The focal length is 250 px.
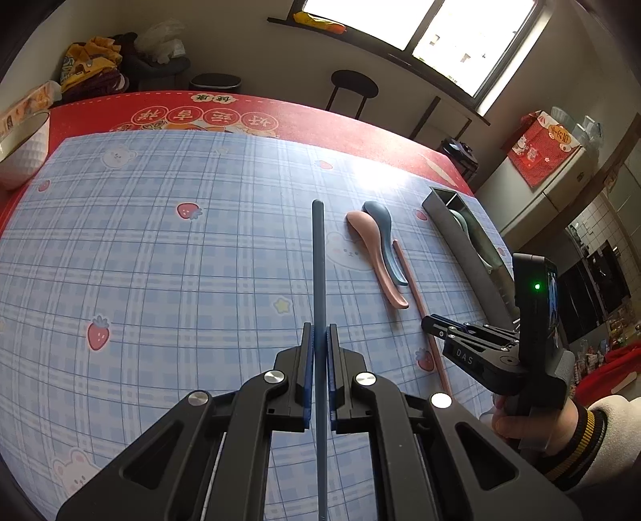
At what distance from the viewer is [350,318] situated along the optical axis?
23.4 cm

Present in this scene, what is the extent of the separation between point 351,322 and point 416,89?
143.4 centimetres

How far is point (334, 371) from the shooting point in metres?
0.09

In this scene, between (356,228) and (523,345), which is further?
(356,228)

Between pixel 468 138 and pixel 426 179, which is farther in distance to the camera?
pixel 468 138

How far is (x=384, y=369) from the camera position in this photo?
0.705 feet

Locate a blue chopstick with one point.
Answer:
(318, 261)

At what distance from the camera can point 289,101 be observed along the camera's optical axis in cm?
104.0

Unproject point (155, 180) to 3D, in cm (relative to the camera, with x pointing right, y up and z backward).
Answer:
(-19.8, 10.5, -23.8)

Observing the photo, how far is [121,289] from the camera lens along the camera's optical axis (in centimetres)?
16.5

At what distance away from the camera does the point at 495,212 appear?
57.79 inches

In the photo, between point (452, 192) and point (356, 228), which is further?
point (452, 192)

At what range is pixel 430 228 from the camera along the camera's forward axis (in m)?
0.38

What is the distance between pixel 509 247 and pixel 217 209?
211.3cm

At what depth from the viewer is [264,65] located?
2.787 ft

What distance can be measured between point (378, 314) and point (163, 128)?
0.42 metres

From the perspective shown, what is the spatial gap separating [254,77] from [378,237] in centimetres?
111.8

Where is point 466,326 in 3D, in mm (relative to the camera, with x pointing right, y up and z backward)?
(156, -62, -220)
